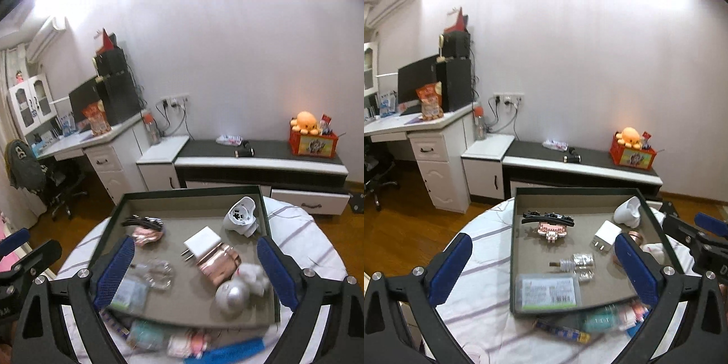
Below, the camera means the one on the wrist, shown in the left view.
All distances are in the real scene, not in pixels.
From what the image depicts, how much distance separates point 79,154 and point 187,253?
125.8 cm

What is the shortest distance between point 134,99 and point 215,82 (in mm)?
632

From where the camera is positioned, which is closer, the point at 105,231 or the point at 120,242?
the point at 120,242

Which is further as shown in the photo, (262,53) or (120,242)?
(262,53)

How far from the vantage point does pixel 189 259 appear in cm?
26.1

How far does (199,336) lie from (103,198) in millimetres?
1850

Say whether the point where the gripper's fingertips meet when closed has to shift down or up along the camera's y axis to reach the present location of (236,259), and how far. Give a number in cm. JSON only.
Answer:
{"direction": "down", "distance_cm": 6.1}

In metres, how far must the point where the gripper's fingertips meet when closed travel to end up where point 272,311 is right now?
0.140

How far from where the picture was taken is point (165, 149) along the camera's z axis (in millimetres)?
1304

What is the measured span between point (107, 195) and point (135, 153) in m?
0.790

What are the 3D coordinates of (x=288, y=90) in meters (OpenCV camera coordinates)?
(0.706, -0.638, 0.892)

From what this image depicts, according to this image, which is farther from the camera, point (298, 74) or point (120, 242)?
point (298, 74)

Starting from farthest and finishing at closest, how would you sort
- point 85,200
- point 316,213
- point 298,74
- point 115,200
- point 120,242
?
point 85,200 > point 115,200 > point 316,213 > point 298,74 > point 120,242

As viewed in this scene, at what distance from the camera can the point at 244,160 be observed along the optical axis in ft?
3.313

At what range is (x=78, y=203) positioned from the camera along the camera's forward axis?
1808 millimetres

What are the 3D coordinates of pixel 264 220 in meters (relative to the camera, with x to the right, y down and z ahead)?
(0.128, 0.059, 0.246)

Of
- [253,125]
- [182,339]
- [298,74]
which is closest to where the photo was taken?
[182,339]

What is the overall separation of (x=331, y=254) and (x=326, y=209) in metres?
0.994

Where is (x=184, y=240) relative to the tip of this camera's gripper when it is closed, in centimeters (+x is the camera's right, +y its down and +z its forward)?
(-0.7, 6.1, 17.1)

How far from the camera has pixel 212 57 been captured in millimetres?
944

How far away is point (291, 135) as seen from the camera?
3.305 feet

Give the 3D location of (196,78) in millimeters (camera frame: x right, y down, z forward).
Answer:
(90, -747, 1083)

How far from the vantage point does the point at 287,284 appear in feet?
0.196

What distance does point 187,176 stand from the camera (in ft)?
3.916

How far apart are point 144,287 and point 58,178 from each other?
1.796m

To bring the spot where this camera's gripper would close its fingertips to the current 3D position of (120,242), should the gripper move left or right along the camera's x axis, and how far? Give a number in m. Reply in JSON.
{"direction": "left", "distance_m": 0.050}

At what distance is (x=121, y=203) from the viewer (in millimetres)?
348
